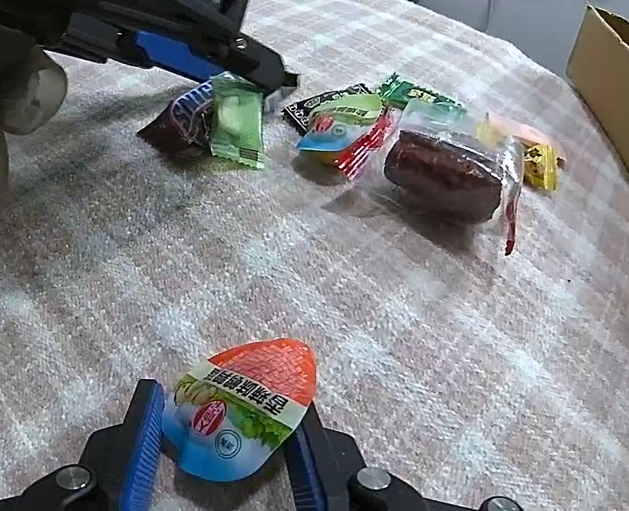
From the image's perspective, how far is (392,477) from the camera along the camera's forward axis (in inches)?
3.12

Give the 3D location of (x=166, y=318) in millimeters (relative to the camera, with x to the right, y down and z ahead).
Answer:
(-48, 20, 138)

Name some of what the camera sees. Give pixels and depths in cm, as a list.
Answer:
- green wrapper (236, 123): 18.1 cm
- bagged brown cake (444, 174): 16.0 cm

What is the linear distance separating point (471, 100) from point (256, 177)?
143 millimetres

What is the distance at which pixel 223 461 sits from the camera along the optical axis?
98 millimetres

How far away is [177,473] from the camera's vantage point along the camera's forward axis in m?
0.108

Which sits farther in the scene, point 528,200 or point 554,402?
point 528,200

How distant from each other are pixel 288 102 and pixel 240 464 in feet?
0.582

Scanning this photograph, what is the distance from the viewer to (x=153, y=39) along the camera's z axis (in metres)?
0.181

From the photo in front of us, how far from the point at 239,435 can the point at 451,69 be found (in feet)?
0.829

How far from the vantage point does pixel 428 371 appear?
13.6 centimetres

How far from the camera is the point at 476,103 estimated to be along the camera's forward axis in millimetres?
238

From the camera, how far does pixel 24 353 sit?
12.3 cm

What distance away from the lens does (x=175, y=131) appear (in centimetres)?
18.5

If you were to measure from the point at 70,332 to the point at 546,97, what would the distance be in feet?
0.997

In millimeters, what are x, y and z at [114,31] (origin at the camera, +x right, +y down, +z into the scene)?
(-88, -108, 175)

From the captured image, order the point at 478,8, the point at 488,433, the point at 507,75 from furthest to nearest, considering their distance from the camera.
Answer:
the point at 478,8 > the point at 507,75 > the point at 488,433

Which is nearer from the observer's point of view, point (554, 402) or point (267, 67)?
point (554, 402)
